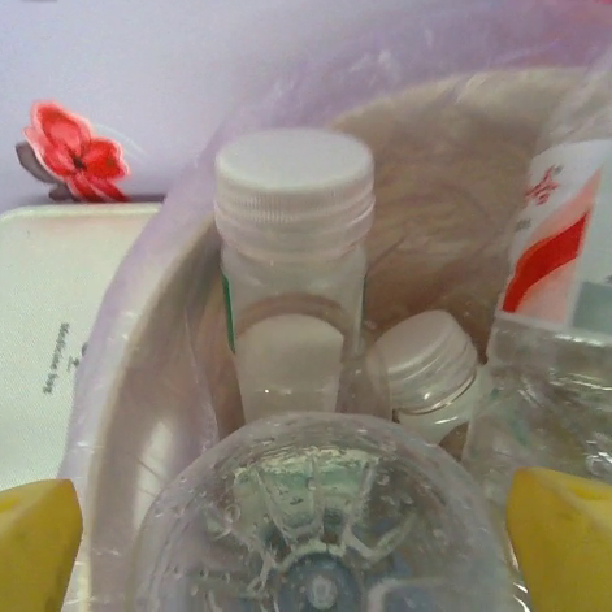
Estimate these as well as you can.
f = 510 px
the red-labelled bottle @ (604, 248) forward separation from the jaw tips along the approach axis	5 centimetres
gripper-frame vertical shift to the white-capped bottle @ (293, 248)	up by 3 centimetres
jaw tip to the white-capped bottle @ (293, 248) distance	6 centimetres
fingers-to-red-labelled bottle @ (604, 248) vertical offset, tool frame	up by 3 centimetres
